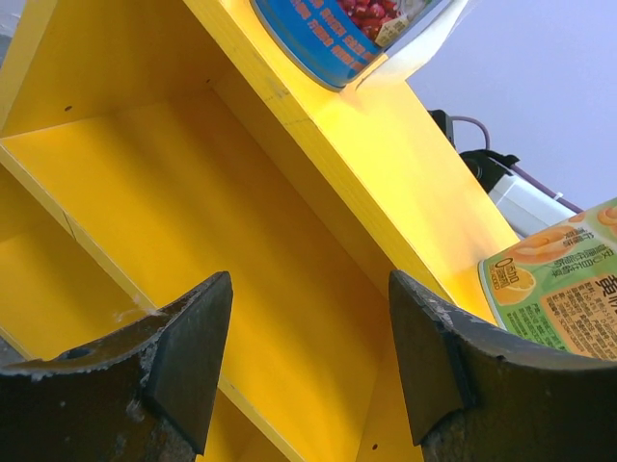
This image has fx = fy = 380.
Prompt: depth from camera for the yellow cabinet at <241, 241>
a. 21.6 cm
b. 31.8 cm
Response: b

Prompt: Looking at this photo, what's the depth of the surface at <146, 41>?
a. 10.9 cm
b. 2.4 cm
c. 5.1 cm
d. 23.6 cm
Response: d

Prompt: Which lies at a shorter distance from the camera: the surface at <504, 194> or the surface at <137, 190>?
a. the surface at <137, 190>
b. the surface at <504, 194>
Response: a

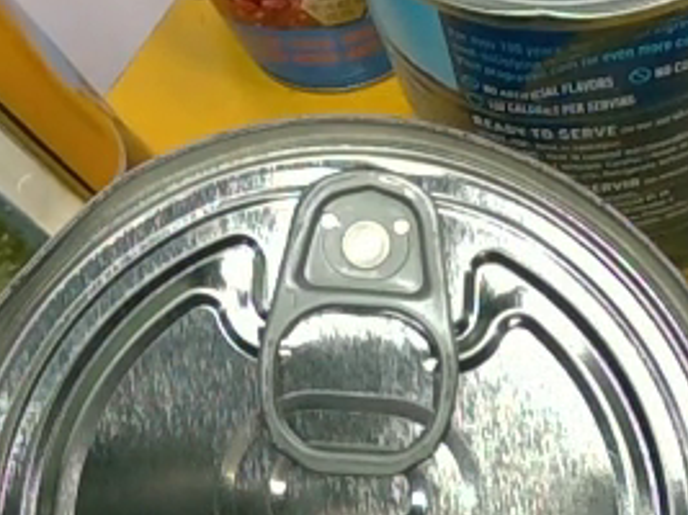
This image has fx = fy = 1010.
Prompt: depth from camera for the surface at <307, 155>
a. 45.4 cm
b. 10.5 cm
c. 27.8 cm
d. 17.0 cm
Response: b

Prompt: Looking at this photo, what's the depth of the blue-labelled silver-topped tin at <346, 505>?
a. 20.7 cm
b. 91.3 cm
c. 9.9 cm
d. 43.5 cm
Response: c

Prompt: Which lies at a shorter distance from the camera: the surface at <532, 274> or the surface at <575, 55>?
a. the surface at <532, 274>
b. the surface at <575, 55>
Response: a

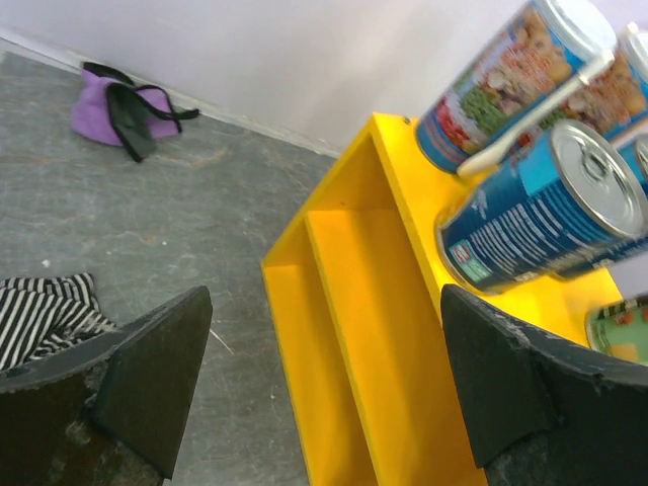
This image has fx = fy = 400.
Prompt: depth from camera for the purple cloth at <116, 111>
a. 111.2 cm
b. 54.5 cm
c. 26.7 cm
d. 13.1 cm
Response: b

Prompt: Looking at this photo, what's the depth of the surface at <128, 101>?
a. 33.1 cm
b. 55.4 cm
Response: b

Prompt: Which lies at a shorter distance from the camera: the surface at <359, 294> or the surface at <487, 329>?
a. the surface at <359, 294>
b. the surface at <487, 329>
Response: b

